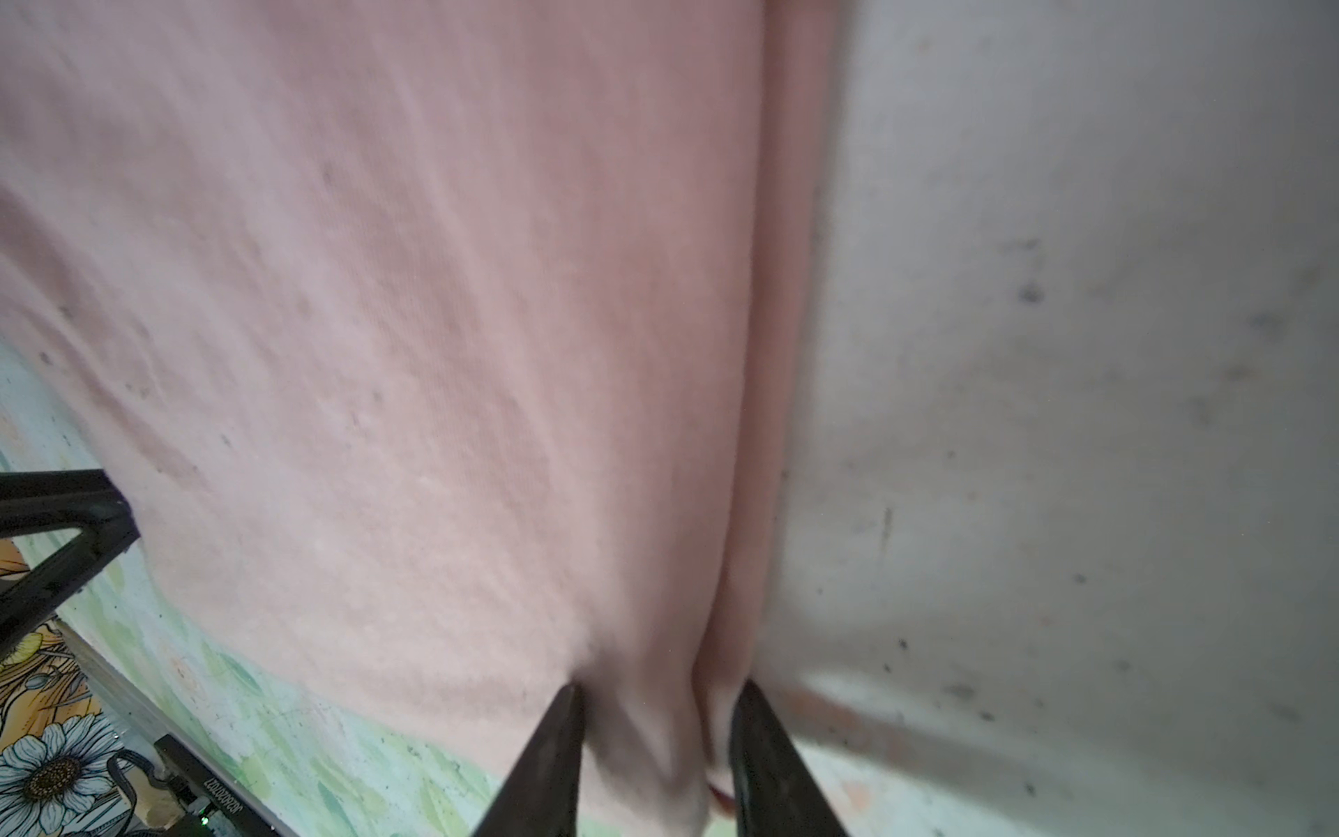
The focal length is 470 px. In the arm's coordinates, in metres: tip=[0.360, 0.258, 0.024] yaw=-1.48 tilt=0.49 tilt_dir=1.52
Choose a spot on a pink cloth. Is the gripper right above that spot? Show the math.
Pink cloth: at (406, 254)
Spot straight below the gripper: (652, 711)
Offset right in the picture ~ -0.031 m
Offset up in the picture ~ 0.080 m
Picture right, in the arm's axes = (cos(yaw), sin(yaw)) = (cos(-1.48), sin(-1.48)) = (0.091, -0.996)
Picture up, in the arm's axes = (-sin(yaw), cos(yaw)) = (0.996, 0.091)
Move = offset right * picture right + offset up * picture up = -0.031 * (0.091, -0.996) + 0.080 * (0.996, 0.091) = (0.077, 0.038) m
Target = tip + move = (0.360, 0.258) + (0.077, 0.038) = (0.437, 0.296) m
Distance to move = sqrt(0.077**2 + 0.038**2) = 0.086 m
Lined up (within 0.02 m)? 0.086 >= 0.02, so no
